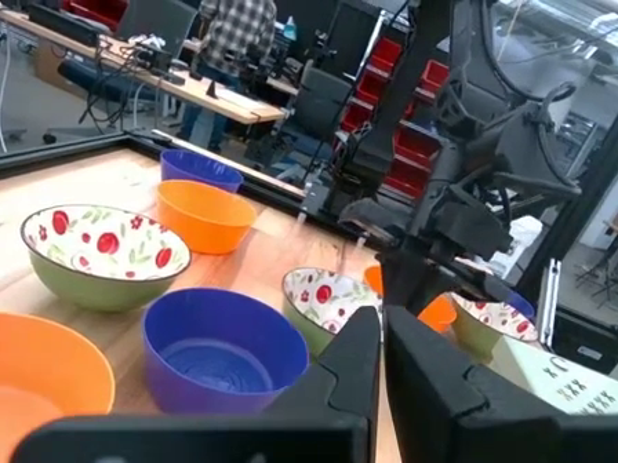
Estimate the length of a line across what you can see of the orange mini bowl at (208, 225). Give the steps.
Physical span ~ 9.9 cm
Edges: (158, 204), (246, 233)
Span in pixels = sqrt((246 - 158)**2 + (233 - 204)**2) = 93 px
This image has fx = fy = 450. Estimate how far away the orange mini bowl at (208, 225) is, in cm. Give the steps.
Depth = focal length * physical span / span in pixels = 450 * 9.9 / 93 = 47.9 cm
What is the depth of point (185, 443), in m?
0.035
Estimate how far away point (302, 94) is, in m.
3.454
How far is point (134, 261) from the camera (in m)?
0.401
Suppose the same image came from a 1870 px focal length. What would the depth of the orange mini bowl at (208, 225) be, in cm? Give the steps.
Depth = focal length * physical span / span in pixels = 1870 * 9.9 / 93 = 199.1 cm
